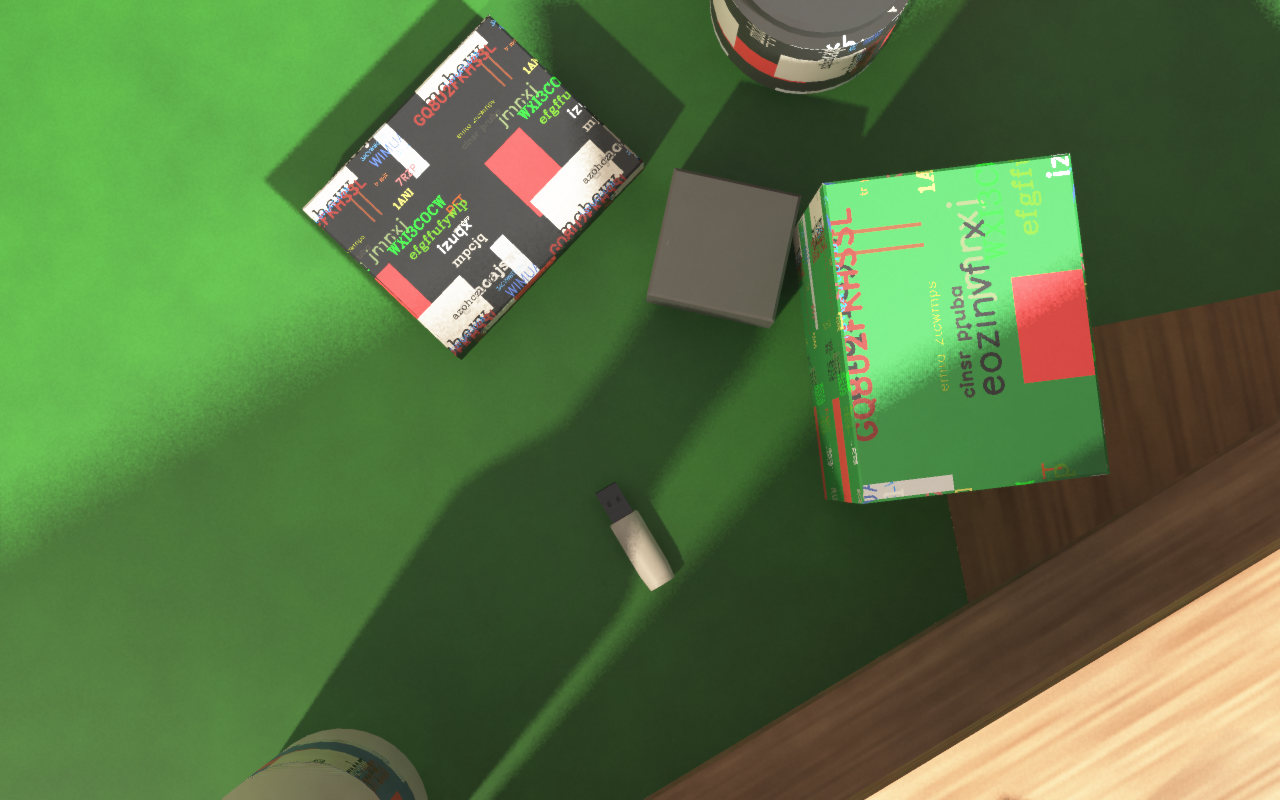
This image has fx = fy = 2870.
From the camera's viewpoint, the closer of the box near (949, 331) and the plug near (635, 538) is the box.
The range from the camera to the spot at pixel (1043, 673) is 97 centimetres.
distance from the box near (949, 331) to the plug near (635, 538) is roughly 19 centimetres
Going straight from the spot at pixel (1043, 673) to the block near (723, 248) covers 18 centimetres.
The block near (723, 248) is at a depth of 95 centimetres.
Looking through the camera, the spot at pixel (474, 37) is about 96 centimetres away.
